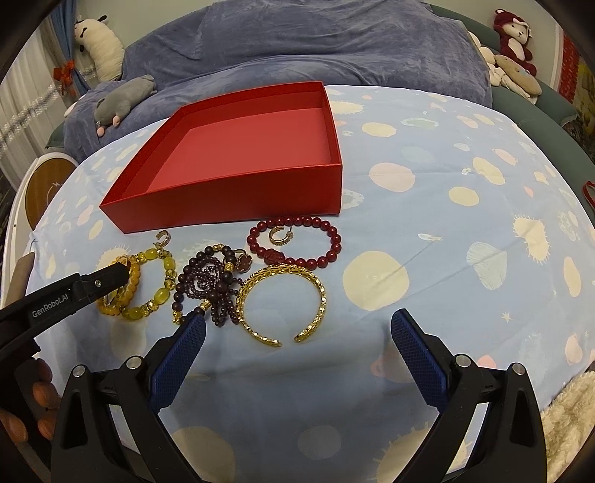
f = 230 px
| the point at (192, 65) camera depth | 36.0 in. |
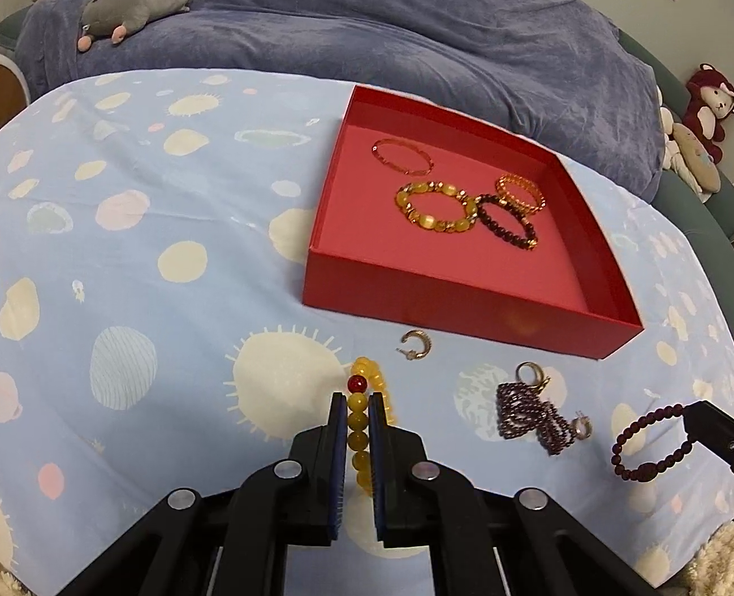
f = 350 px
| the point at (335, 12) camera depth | 34.9 in. |
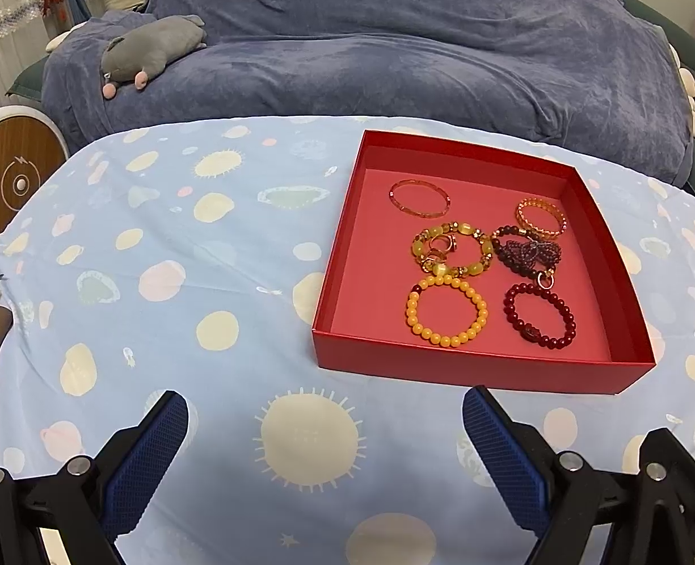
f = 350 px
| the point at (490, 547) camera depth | 5.9 in. |
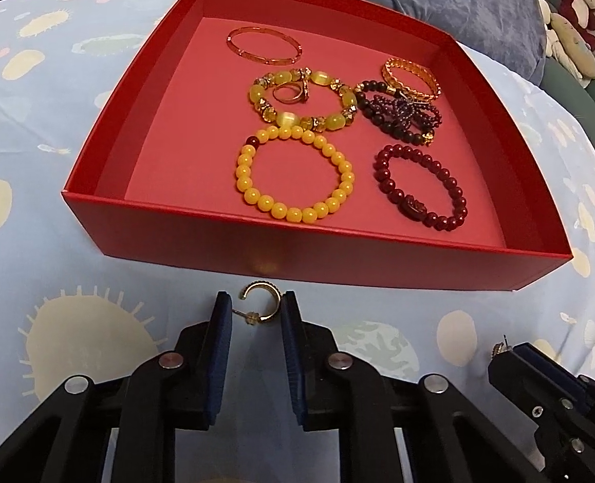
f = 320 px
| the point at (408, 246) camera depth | 4.1 in. |
